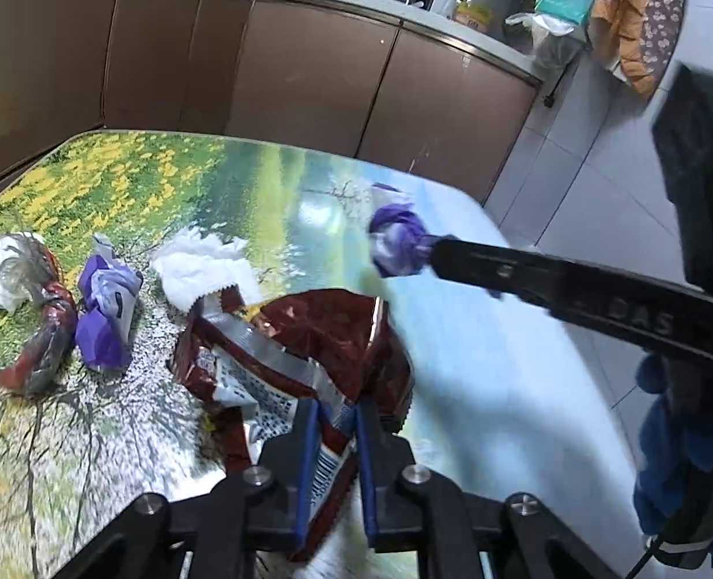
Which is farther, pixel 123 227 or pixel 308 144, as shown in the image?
pixel 308 144

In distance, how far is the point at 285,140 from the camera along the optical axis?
1.060m

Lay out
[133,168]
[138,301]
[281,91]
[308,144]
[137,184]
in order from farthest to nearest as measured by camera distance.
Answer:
[308,144], [281,91], [133,168], [137,184], [138,301]

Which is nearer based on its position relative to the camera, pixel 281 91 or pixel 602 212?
pixel 602 212

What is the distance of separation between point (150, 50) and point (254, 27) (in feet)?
1.564

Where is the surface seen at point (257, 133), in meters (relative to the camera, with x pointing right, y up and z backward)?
(-0.314, 0.513, -1.048)

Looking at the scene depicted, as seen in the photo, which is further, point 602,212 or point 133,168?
point 602,212

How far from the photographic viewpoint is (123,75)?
1.500 ft

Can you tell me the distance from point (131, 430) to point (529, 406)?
238mm

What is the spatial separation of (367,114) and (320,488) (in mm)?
1073

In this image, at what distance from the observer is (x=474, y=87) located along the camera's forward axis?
0.895 metres

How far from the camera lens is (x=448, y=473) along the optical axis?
159 millimetres

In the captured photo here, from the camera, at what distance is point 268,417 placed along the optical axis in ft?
0.410

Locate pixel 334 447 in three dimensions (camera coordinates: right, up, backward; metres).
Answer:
(-0.007, -0.053, -0.111)

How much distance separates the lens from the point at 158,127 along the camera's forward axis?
0.663m

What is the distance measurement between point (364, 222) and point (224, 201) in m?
0.132

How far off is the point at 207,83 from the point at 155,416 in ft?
3.175

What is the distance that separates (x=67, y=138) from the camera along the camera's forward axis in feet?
1.280

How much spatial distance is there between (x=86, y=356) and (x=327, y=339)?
117 millimetres

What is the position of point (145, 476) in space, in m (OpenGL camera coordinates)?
(-0.087, -0.077, -0.113)

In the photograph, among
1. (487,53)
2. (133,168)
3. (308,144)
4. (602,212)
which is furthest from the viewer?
(308,144)

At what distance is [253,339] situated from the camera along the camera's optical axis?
0.128 m

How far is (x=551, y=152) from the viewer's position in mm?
819
